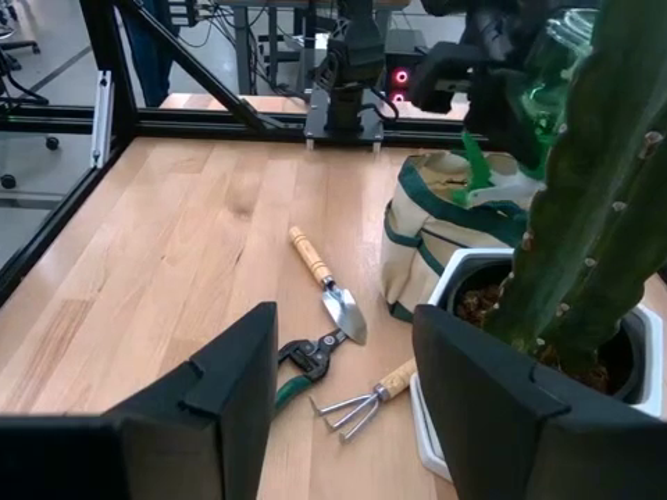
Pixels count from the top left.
Robot, how far are your fingertips from the trowel (m)? Answer: 0.343 meters
How should the TCP move, along its own three axes, to reach the white pot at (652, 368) (m)? Answer: 0.199 meters right, then 0.108 meters down, then 0.136 meters forward
Camera-to-wooden handle at (303, 245) range (m)? Answer: 0.509 meters
How should I move, left or right, to get my gripper in line with the wooden handle at (303, 245)? Answer: left
